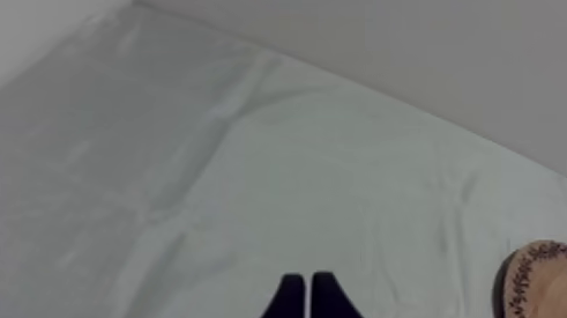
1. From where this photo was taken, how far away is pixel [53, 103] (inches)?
16.7 in
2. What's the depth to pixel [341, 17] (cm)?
57.5 cm
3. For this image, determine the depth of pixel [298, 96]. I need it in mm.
541 mm
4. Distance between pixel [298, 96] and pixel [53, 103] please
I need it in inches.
11.2 in
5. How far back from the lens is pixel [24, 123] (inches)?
15.5 in
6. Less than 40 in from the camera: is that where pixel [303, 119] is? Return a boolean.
True
